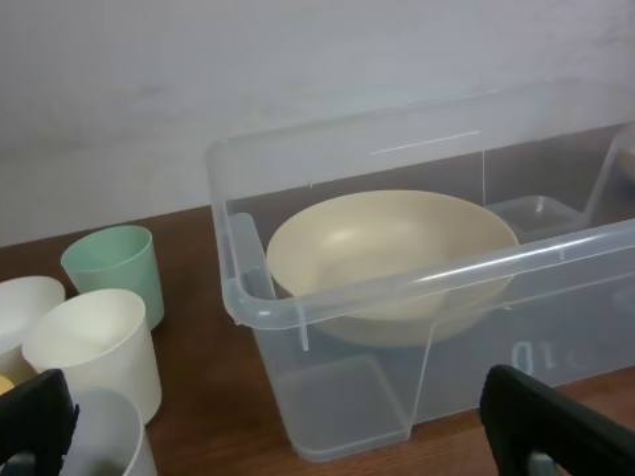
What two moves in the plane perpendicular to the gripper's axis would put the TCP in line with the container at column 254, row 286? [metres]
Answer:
The gripper should go 0.013 metres left and 0.040 metres down.
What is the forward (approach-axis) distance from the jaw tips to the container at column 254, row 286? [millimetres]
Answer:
107 millimetres more.
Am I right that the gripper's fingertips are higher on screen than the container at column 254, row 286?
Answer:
No.
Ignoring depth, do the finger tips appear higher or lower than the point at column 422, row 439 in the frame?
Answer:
The finger tips are higher in the frame.
